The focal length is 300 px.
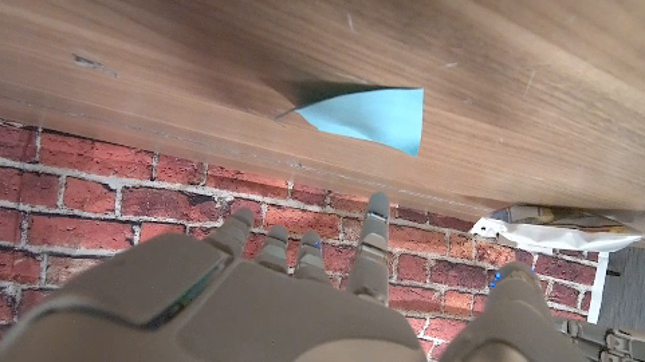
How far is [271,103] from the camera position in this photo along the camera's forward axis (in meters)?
0.195

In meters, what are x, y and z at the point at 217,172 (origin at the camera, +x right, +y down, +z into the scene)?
(-0.231, -0.014, 0.693)

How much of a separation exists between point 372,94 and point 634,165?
16.6cm

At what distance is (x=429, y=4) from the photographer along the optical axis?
0.281 ft

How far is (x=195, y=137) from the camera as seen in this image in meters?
0.367

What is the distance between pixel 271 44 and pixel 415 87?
2.45 inches

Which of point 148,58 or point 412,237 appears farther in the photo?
point 412,237

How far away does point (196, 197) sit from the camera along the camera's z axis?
2.229 feet

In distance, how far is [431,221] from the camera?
768mm

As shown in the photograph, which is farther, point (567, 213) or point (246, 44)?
point (567, 213)

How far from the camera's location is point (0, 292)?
596 millimetres

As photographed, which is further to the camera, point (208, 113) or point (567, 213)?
point (567, 213)

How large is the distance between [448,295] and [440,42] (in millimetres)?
766

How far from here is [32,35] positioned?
172mm

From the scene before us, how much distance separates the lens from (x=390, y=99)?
146mm

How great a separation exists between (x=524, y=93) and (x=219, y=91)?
0.163 meters

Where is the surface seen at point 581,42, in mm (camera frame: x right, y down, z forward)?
(75, -37, 85)

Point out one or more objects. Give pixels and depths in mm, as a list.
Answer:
- package [554,228]: 329 mm
- sticky note [366,115]: 172 mm
